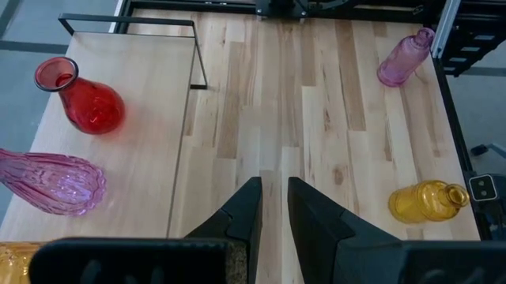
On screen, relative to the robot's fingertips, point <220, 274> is lower.
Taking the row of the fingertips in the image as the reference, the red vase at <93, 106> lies above it.
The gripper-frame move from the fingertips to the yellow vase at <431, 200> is 0.255 m right, 0.155 m down and 0.235 m forward.
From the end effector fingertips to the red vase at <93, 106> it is 0.298 m.
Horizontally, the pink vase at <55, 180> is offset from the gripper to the left.
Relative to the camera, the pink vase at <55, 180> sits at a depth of 0.265 m.
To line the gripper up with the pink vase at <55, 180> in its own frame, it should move 0.218 m left and 0.070 m down.
